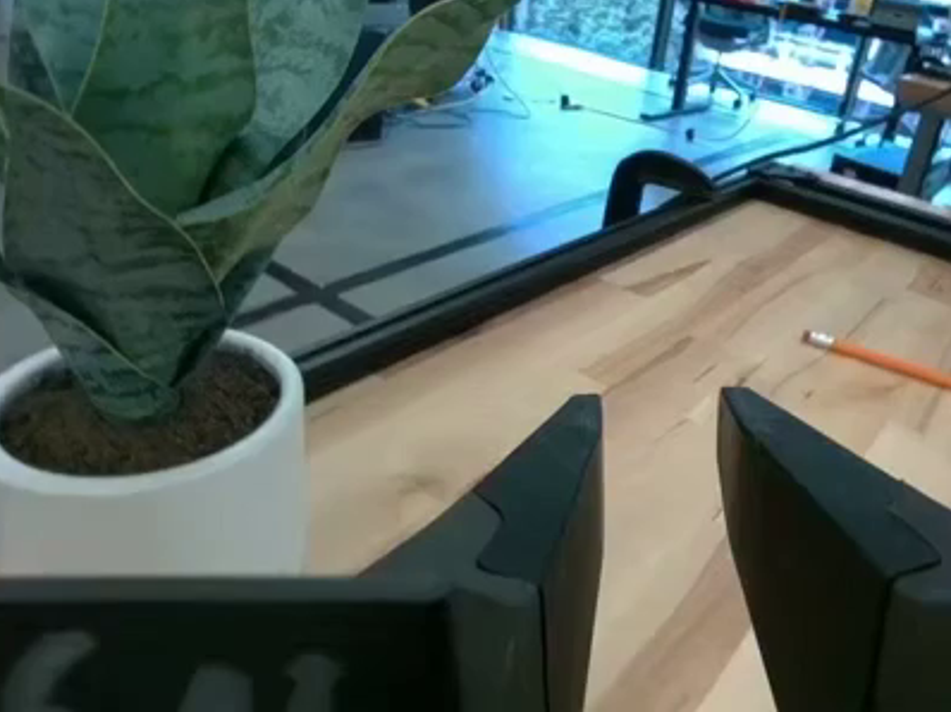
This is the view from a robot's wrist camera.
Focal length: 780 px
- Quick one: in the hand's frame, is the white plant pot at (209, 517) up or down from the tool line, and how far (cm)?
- 8.2 centimeters down
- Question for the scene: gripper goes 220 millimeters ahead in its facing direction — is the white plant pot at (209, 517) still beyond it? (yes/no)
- no
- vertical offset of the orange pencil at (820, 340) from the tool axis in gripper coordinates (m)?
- 0.152 meters down
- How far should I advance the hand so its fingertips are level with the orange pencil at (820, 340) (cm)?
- roughly 37.8 centimeters
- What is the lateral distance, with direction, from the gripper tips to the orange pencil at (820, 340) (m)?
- 0.145 meters right
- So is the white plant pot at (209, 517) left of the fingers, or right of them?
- left
